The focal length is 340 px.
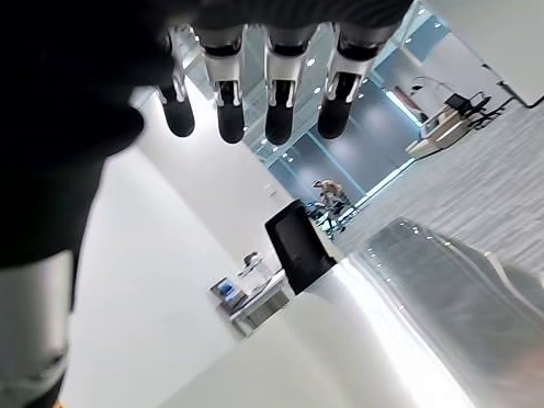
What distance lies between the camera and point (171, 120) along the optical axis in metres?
0.186

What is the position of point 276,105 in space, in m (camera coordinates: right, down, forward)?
(0.002, -0.053, 0.187)

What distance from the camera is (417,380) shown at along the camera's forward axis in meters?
0.279

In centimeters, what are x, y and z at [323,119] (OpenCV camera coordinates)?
(2.6, -4.4, 17.9)

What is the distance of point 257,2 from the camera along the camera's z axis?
72 millimetres

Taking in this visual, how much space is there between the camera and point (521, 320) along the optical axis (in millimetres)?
275

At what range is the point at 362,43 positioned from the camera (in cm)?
11.6

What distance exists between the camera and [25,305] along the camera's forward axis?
59 millimetres

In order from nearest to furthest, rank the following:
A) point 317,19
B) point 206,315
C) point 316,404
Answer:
point 317,19, point 316,404, point 206,315

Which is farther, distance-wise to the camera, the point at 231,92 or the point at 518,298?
the point at 518,298

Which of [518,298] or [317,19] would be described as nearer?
[317,19]

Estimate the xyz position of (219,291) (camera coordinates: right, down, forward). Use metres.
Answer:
(-0.298, 0.496, 1.951)

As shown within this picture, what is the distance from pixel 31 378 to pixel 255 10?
89 millimetres

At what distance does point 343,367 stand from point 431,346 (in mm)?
79

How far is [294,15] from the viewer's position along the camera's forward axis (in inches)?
3.02

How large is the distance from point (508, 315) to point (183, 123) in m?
0.285

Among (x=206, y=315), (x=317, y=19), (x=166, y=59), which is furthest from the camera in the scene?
(x=206, y=315)

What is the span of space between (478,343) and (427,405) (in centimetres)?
6.2

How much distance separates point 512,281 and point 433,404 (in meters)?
0.132

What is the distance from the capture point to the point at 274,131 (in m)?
0.200

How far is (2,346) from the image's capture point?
0.199ft

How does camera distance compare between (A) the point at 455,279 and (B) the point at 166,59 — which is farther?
(A) the point at 455,279
